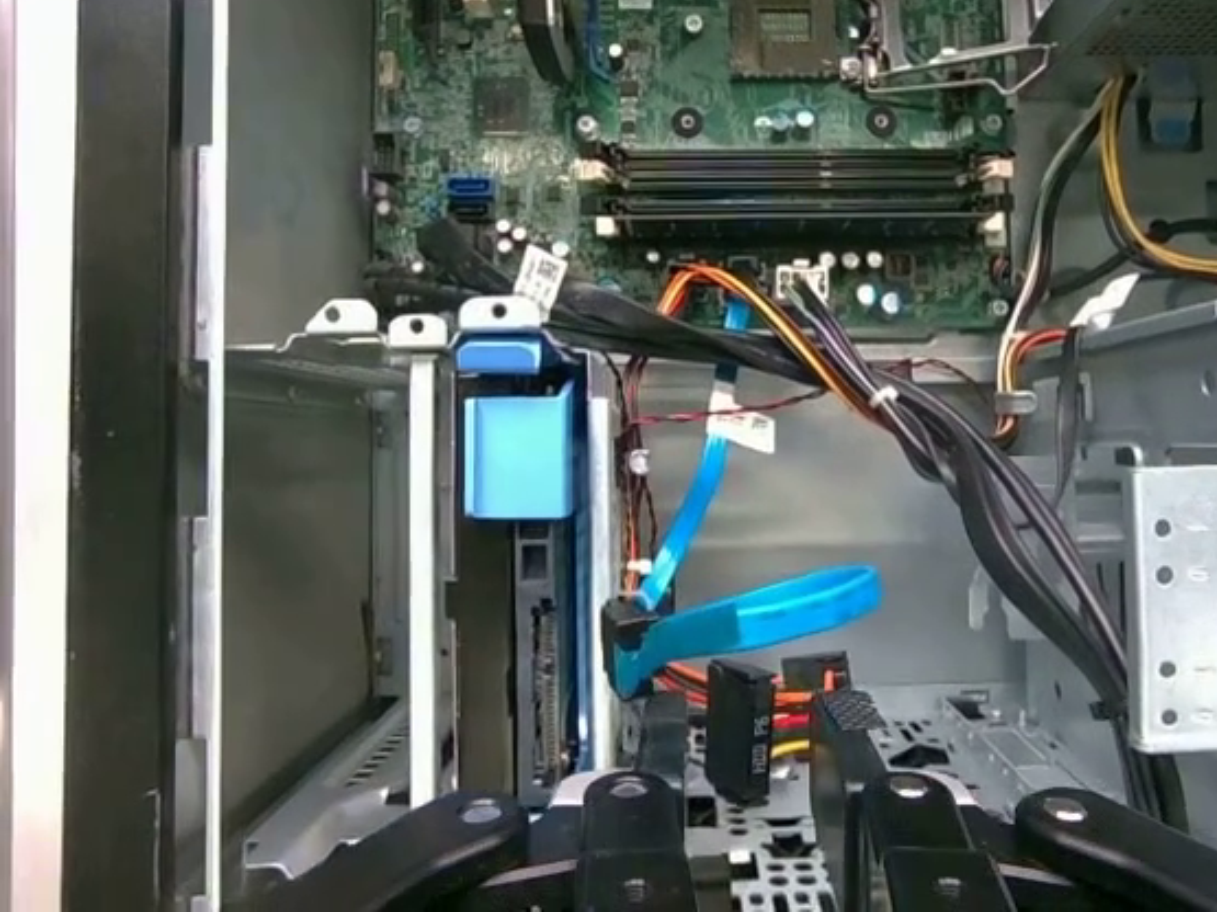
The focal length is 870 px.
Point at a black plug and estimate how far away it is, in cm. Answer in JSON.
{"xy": [744, 726], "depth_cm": 16.2}
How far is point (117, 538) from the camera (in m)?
0.17
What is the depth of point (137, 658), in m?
0.17
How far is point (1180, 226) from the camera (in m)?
0.35
